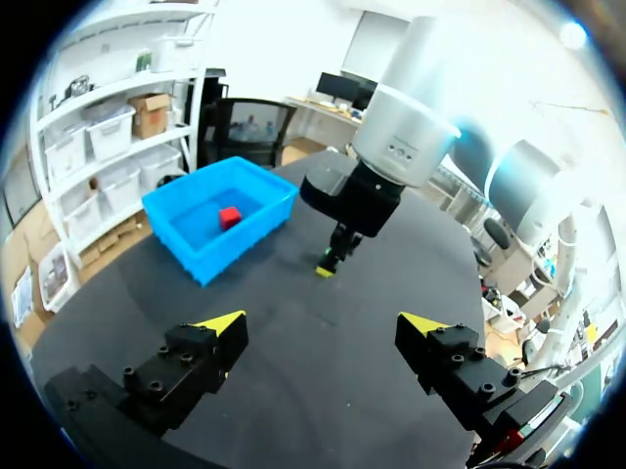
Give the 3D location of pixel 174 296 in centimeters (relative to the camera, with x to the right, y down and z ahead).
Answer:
(-19.6, 7.7, 21.6)

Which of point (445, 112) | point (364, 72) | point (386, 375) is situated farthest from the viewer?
point (364, 72)

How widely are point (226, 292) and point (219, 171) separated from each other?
0.244m

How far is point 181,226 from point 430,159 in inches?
14.75

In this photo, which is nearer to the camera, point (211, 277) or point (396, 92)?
point (396, 92)

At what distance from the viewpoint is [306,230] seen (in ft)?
1.318

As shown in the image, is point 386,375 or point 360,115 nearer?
point 386,375

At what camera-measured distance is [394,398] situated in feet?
0.679

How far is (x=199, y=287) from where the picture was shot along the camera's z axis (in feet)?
0.793

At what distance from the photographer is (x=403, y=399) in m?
0.207

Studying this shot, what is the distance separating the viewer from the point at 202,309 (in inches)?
8.73

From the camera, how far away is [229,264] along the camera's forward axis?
28.6 cm

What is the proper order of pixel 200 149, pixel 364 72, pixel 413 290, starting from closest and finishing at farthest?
pixel 413 290
pixel 200 149
pixel 364 72

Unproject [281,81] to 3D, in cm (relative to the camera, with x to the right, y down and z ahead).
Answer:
(-51.8, -201.5, 203.9)

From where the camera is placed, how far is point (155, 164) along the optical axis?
0.955 meters

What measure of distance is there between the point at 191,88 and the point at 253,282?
68.66 inches

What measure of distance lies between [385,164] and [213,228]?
29.2 cm

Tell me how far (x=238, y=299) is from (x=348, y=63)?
3664mm

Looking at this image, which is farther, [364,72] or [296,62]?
[364,72]

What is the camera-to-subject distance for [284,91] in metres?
2.208

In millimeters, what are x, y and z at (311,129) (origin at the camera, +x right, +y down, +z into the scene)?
(-169, -1812, 3071)

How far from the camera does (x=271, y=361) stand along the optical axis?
208 mm

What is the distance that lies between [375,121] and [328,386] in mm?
293
